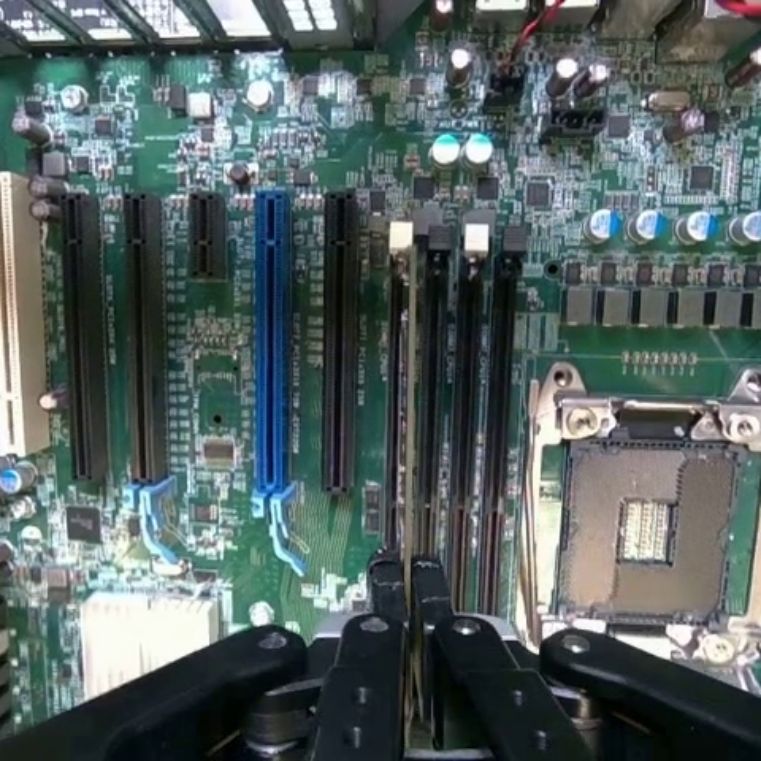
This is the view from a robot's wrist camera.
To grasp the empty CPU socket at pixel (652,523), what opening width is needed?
1.9in

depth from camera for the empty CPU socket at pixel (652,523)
7.5in

